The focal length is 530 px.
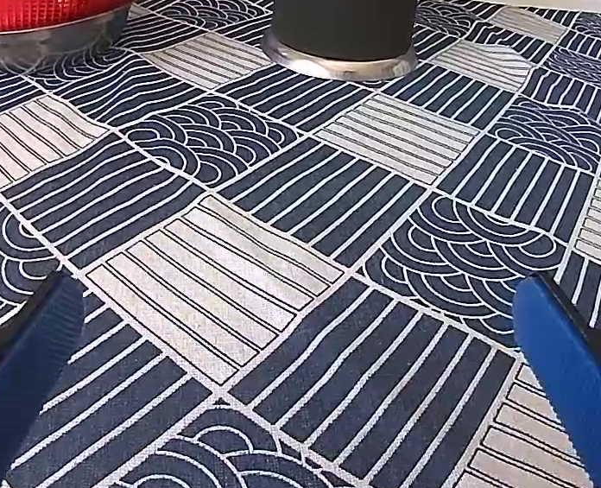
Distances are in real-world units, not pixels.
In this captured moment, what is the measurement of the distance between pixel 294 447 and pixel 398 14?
28.2 cm

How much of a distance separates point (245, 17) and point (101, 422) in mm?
365

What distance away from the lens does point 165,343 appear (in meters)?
0.179

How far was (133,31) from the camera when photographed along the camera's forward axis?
15.00 inches

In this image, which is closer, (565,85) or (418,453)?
(418,453)

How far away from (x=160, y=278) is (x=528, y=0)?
545mm

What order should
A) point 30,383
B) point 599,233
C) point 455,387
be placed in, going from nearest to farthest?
point 30,383 → point 455,387 → point 599,233

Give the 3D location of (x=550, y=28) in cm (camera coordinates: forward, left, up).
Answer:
(46.8, -25.9, 20.9)

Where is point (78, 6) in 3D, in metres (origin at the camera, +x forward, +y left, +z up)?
(0.280, 0.137, 0.139)

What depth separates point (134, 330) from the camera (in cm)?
18.1

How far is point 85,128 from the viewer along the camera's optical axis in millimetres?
273

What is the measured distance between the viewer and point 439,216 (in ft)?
0.789

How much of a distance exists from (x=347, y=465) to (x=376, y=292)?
0.074m

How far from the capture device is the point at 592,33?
47.3 cm

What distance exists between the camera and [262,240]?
0.221m

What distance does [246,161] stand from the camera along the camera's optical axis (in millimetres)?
262

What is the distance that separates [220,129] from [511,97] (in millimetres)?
204

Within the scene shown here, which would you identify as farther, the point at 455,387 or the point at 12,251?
the point at 12,251

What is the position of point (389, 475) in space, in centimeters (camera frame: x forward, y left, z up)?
(14.9, -2.6, -7.1)

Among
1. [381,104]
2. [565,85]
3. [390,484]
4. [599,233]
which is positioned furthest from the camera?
[565,85]

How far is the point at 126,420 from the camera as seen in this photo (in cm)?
15.5

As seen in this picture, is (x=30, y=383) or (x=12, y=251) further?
(x=12, y=251)

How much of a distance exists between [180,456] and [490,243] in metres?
0.157
